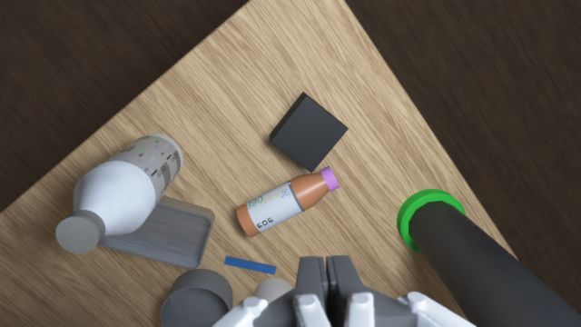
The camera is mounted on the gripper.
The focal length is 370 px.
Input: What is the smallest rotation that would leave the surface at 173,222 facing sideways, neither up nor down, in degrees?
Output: 90°.
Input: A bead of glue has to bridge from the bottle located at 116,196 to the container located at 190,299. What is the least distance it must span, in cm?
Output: 12.9 centimetres.
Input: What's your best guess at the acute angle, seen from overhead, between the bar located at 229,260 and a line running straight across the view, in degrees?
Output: 16°.
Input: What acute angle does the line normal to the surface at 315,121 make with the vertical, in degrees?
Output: 0°.
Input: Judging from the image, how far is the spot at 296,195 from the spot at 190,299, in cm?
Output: 22.6 centimetres.
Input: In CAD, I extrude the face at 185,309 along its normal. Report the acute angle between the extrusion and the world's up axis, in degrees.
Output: 0°.
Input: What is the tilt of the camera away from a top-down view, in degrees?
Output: 17°.
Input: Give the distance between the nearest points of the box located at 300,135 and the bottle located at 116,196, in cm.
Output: 11.2 centimetres.
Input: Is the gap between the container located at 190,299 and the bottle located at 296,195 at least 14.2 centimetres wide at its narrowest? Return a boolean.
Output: False
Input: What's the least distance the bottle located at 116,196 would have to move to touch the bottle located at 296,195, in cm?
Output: 8.3 centimetres.
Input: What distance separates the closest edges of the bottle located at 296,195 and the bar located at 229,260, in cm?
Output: 5.2 centimetres.
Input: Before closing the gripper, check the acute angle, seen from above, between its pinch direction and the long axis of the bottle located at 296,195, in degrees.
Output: 26°.
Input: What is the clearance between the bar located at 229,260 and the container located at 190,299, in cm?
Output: 1.8 centimetres.
